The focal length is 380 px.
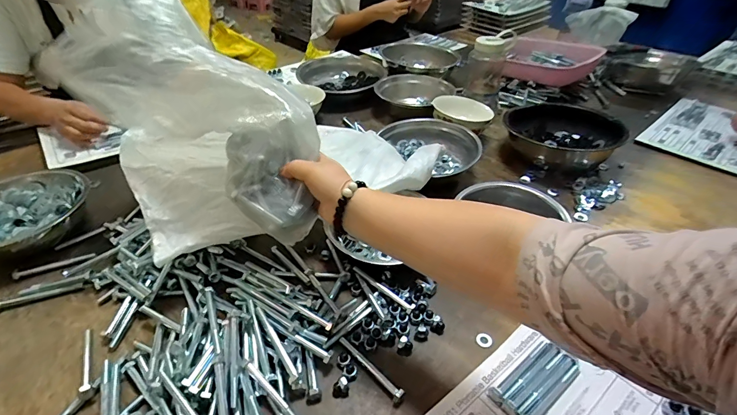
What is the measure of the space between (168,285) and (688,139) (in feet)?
3.87

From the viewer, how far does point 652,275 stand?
21.6 cm

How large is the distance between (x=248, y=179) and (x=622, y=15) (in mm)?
1534

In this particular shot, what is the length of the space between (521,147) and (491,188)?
217 mm

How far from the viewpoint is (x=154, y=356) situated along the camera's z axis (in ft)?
1.53

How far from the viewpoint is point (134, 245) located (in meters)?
0.59

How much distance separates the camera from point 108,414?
0.40m

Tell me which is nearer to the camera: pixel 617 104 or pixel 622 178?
pixel 622 178

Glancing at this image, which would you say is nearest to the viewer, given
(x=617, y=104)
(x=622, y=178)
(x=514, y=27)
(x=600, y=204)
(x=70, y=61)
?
(x=70, y=61)

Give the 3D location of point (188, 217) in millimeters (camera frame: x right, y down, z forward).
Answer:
(-259, 15, 545)

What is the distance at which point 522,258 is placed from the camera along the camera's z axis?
303 mm

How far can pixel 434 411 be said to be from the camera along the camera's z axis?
417 millimetres

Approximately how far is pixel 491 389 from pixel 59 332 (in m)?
0.56

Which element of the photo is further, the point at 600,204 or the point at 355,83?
the point at 355,83

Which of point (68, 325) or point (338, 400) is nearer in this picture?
point (338, 400)

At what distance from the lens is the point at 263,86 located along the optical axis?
0.45 meters

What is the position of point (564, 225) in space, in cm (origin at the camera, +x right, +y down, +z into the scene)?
(15.6, 1.5, 30.0)

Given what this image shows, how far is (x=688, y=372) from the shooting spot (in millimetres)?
200

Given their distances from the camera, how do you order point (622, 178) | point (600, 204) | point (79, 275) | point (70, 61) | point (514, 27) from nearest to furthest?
point (70, 61) < point (79, 275) < point (600, 204) < point (622, 178) < point (514, 27)

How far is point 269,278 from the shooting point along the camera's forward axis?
1.784 feet

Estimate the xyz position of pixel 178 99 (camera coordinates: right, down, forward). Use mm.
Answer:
(-241, -137, 481)

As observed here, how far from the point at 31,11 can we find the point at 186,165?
0.76 metres

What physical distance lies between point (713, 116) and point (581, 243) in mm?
1165
